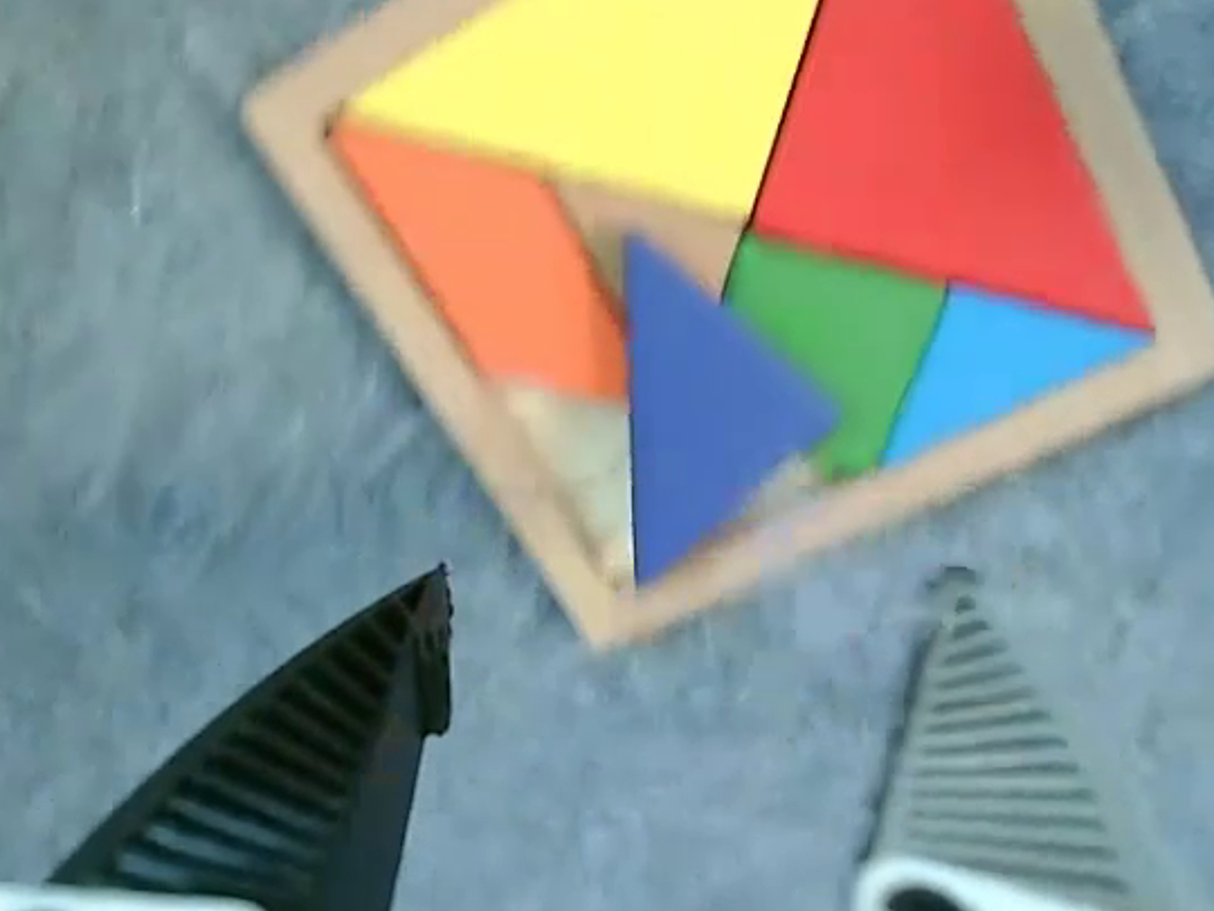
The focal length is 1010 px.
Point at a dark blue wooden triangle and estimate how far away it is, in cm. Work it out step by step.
Location: (711, 417)
Opposite edges: (630, 408), (830, 401)
Apparent size = sqrt((830 - 630)**2 + (408 - 401)**2) = 200 px
Physical size ~ 3.4 cm
Distance from the camera = focal length * physical size / apparent size = 1010 * 3.4 / 200 = 17.2 cm
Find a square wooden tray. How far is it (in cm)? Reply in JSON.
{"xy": [468, 392], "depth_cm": 18.0}
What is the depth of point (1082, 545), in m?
0.189
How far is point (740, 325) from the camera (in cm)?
16.8
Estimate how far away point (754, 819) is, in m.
0.216
